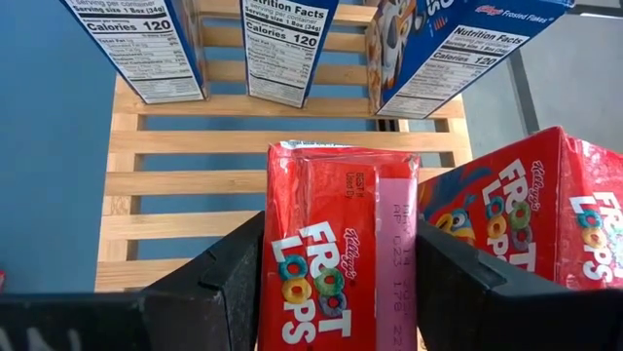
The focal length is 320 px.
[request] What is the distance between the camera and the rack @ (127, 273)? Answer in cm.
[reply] Approximately 19.2 cm.
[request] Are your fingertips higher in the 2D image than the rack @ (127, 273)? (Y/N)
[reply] Y.
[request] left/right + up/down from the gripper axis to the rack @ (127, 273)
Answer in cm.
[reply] The in-plane displacement from the gripper axis to the rack @ (127, 273) amounts to 12.2 cm left and 6.9 cm down.
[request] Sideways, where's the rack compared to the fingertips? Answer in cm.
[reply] Looks like 12.2 cm left.
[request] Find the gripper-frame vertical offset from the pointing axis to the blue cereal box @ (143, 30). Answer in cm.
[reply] For the arm to point straight at the blue cereal box @ (143, 30), its up/down shift in the gripper's frame is 6.6 cm up.
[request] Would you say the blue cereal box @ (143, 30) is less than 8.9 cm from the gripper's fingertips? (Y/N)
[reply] N
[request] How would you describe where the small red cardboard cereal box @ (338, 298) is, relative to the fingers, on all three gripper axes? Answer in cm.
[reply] Estimate: 0.3 cm left, 0.5 cm down and 2.9 cm back.
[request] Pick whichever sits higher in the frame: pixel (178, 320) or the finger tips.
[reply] In the frame, the finger tips appear higher than pixel (178, 320).
